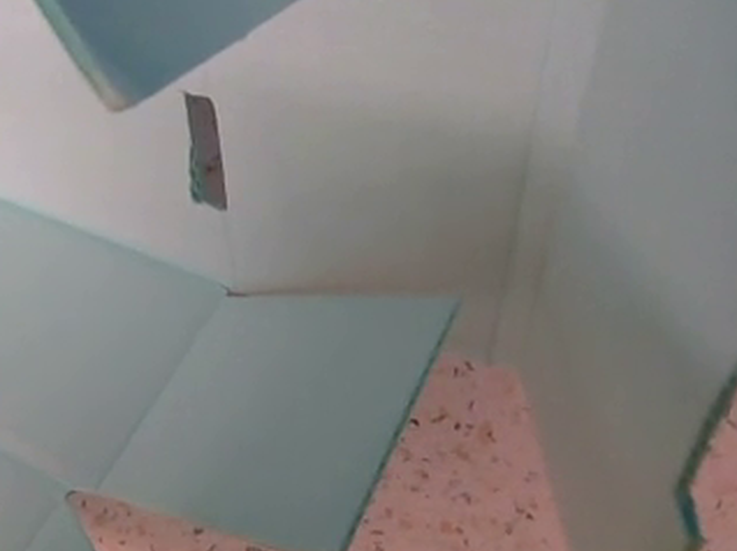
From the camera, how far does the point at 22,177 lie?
0.508 ft

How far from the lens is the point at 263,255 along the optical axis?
0.489ft

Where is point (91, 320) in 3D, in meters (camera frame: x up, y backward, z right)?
(-0.007, -0.146, -0.046)

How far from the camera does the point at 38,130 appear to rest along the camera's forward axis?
14.6 centimetres

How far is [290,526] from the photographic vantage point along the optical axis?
0.118 m

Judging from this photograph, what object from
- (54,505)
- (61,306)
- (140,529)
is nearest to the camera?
(54,505)

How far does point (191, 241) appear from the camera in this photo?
0.498 ft

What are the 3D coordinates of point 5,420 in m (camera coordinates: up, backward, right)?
(-0.022, -0.132, -0.055)

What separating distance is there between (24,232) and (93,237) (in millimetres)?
13

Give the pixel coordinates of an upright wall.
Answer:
(689, 186)

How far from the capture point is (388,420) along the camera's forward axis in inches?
4.95

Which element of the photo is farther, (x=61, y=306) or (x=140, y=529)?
(x=140, y=529)

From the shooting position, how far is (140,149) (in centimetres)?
14.2

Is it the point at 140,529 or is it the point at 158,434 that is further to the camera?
the point at 140,529

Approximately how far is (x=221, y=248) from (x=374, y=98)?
0.137ft

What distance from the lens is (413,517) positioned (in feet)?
0.700

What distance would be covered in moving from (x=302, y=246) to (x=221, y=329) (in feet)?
0.062

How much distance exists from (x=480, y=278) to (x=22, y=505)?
74 mm
